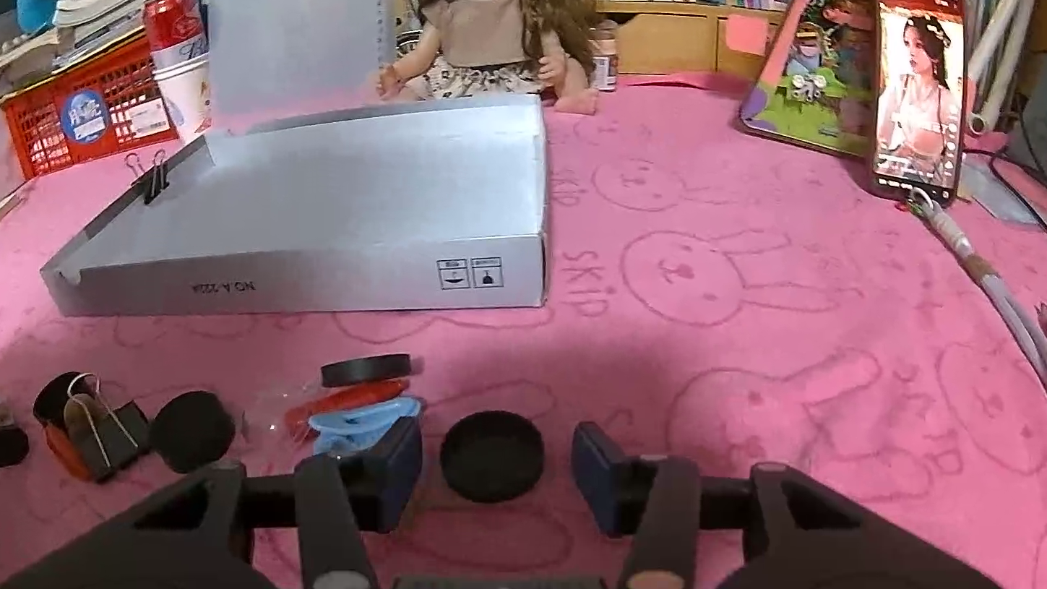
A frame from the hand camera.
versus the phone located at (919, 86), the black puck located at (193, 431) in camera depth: closer
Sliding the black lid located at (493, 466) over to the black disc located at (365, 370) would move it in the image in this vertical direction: up.
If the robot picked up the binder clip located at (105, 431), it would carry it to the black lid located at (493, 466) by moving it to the right in the frame.
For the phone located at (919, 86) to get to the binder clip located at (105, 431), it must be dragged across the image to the left.
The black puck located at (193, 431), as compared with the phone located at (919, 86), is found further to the left in the image.
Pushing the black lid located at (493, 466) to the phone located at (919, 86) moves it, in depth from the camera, farther
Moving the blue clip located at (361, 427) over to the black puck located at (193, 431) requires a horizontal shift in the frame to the left.
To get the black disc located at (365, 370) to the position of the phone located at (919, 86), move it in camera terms 33.7 cm to the right, 17.3 cm up and 8.1 cm forward.
